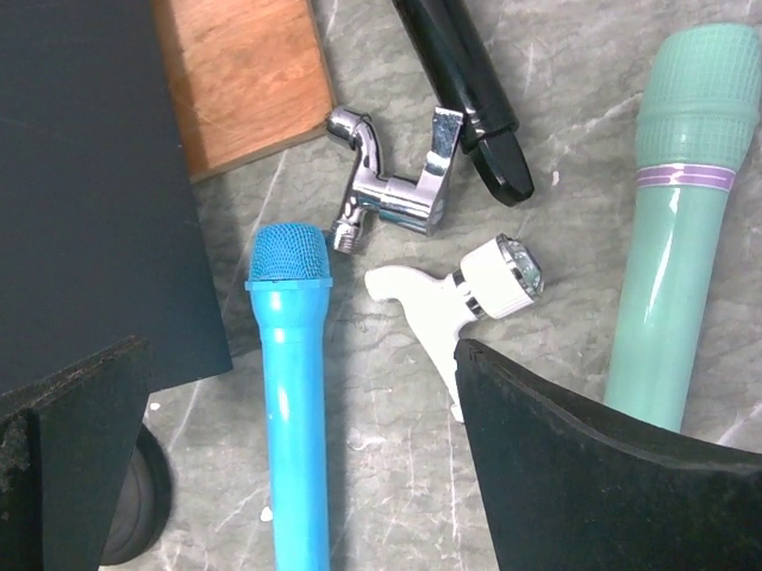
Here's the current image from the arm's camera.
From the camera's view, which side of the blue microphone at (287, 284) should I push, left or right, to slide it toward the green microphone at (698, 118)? Left
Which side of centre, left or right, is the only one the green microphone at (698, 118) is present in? Right
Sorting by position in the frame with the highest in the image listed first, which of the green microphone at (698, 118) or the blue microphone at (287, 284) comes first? The green microphone
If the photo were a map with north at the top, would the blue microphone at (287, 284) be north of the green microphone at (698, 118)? No
